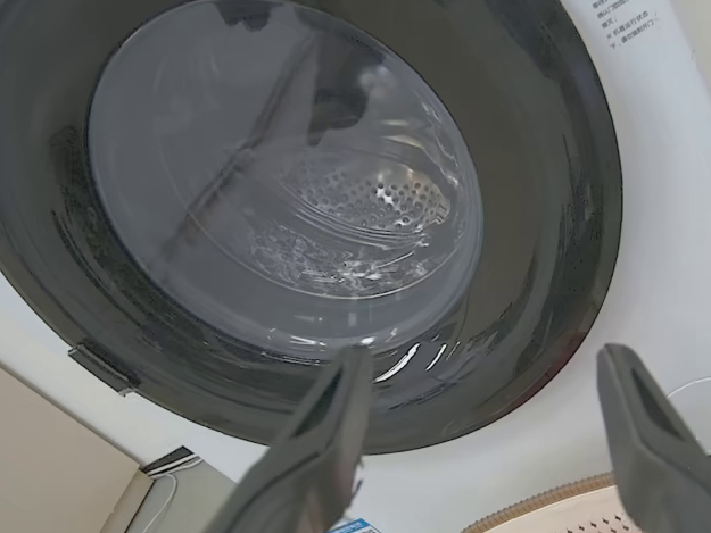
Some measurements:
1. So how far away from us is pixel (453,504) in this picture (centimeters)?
The camera sees pixel (453,504) at a depth of 63.2 cm.
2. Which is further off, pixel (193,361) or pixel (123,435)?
From the camera's viewpoint, the farther of pixel (193,361) and pixel (123,435) is pixel (123,435).
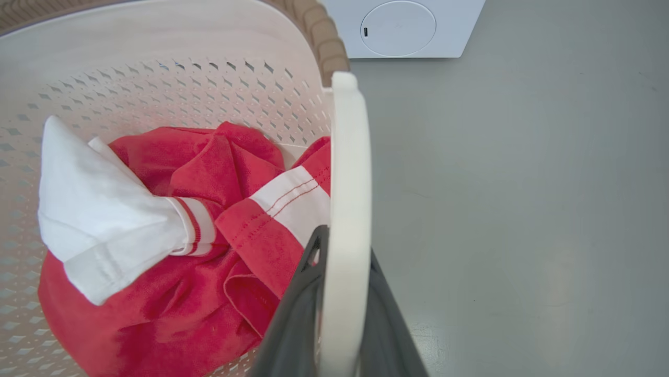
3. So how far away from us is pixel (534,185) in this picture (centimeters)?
The camera sees pixel (534,185) at a depth of 20.0 cm.
